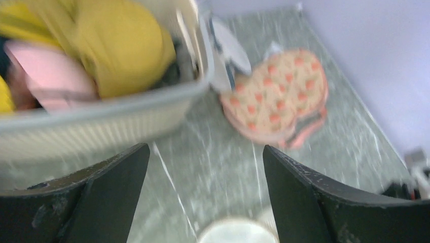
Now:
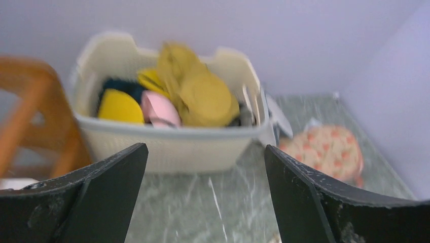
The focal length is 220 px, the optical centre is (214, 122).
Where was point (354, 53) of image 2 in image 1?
out of view
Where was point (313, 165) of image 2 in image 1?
[276, 104]
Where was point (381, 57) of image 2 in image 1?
out of view
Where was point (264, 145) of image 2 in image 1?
[218, 90]
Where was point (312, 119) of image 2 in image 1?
[273, 43]
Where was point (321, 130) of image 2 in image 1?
[283, 58]
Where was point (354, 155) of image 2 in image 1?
[319, 83]
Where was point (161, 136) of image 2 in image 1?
[47, 126]
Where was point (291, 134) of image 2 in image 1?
[248, 69]
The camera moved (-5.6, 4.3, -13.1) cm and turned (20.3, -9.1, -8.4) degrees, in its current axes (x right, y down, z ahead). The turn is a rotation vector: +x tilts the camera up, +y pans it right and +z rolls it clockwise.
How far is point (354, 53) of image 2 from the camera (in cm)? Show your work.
Match in image 1: out of view, so can't triangulate
Estimated depth ≈ 74.6 cm
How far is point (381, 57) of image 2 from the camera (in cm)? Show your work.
Match in image 1: out of view, so can't triangulate
Estimated depth ≈ 75.7 cm
